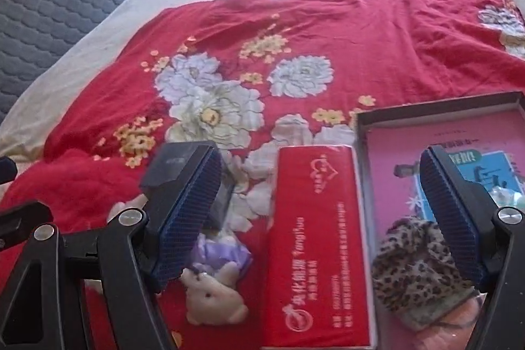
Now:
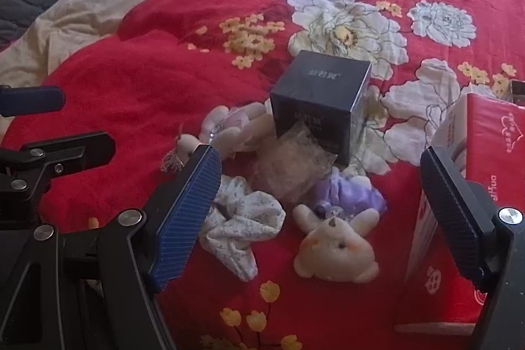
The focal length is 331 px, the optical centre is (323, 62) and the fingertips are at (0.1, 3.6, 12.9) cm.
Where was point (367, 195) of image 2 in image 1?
[230, 252]
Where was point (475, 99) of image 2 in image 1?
[286, 152]
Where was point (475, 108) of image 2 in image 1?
[284, 161]
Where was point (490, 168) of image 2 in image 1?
[298, 211]
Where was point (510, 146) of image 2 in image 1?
[320, 187]
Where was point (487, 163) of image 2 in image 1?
[295, 208]
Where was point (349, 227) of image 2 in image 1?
[214, 279]
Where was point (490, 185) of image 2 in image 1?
[297, 227]
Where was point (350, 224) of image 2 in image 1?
[215, 277]
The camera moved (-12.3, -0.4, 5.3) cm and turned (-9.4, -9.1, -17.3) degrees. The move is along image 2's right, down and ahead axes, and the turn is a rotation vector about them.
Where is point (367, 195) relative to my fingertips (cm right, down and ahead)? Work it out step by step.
Same point in image 1: (230, 252)
Lens distortion: too large to triangulate
Estimated depth ≈ 25.3 cm
Right of the camera ≈ 3.6 cm
Down from the camera ≈ 10.9 cm
Offset = (right, down, depth) - fingertips = (3.6, 10.9, 25.3) - (0.1, 3.6, 12.9) = (3.5, 7.3, 12.4) cm
Between the fingers? no
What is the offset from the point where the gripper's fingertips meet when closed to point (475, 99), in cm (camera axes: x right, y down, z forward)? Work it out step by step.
Same point in image 1: (286, 152)
Lens distortion: too large to triangulate
Estimated depth ≈ 24.2 cm
Right of the camera ≈ 12.0 cm
Down from the camera ≈ 2.9 cm
Offset = (right, down, depth) - fingertips = (12.0, 2.9, 24.2) - (0.1, 3.6, 12.9) = (11.9, -0.7, 11.3) cm
Between the fingers? no
